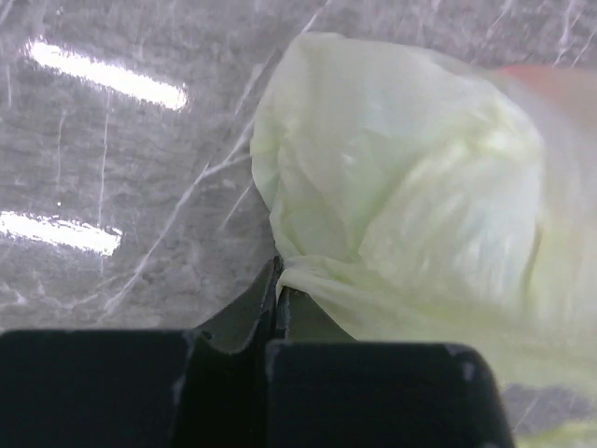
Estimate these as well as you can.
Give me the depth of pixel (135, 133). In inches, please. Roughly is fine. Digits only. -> 8
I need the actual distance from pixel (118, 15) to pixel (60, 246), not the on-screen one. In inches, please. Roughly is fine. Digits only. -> 5
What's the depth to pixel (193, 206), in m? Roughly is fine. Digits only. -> 0.23
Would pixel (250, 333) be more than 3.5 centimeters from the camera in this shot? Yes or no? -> Yes.
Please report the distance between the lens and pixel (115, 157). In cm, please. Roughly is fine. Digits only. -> 21
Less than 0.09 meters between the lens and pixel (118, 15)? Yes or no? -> No.
